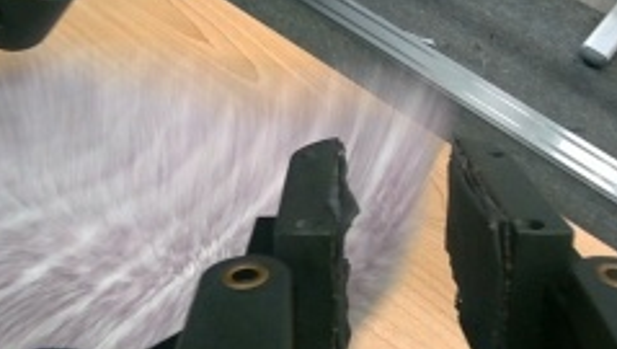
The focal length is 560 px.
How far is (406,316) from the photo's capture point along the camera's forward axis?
300 mm

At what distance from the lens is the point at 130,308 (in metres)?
0.29

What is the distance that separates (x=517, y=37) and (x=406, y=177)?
1077mm

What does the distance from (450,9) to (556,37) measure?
10.20 inches

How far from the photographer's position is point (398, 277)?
12.25 inches

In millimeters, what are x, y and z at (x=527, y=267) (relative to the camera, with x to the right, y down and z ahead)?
(30, 12, 74)

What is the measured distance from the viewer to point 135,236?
315 mm

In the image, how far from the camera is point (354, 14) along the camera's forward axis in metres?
1.30

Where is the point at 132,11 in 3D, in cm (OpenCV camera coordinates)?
(-12.7, -11.9, 41.3)

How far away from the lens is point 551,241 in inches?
2.85

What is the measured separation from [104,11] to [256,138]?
159 mm

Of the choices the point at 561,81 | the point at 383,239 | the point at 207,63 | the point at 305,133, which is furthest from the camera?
the point at 561,81

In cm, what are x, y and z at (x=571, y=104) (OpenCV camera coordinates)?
(57.7, -15.3, 118.3)

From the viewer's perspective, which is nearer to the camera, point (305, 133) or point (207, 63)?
point (305, 133)

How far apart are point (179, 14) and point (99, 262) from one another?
0.20 m

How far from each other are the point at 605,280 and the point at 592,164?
117.5cm

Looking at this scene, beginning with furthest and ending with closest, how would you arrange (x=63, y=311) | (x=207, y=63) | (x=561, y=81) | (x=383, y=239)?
(x=561, y=81)
(x=207, y=63)
(x=383, y=239)
(x=63, y=311)

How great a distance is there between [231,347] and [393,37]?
1.27 metres

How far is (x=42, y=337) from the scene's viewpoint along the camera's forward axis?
0.28 meters

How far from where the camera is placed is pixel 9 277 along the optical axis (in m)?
0.30

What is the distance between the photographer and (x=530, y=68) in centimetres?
122.9

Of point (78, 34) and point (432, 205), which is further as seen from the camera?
point (78, 34)

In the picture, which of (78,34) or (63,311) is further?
(78,34)
